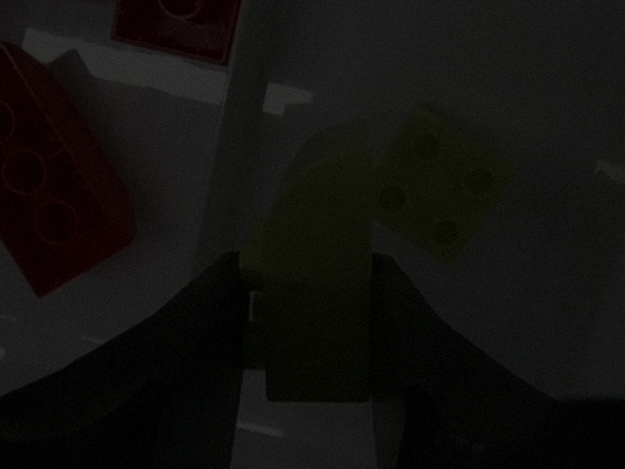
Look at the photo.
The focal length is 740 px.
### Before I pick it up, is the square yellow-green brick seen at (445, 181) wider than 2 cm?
yes

